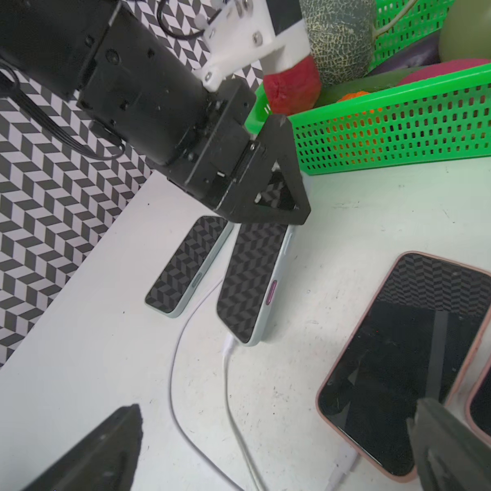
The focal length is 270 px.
Prompt: What's the camera's distance to the phone located at (405, 359) (centimetres)?
Response: 18.7 cm.

Prompt: How long is it, the phone located at (405, 359) (centimetres)?
Response: 14.5 cm.

